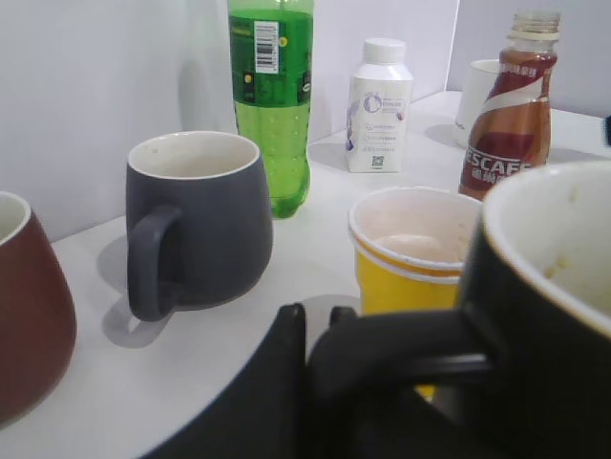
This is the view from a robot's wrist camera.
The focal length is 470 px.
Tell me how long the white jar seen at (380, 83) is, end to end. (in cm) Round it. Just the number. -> 12
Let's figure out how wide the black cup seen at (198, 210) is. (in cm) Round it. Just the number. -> 8
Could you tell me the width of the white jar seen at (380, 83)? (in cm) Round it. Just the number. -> 6
